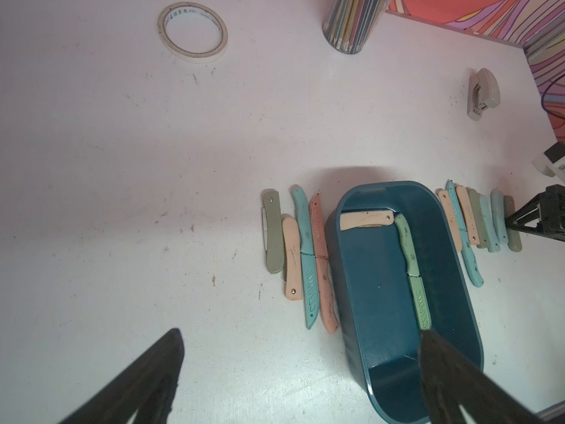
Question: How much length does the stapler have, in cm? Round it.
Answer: 9 centimetres

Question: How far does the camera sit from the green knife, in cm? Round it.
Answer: 34 centimetres

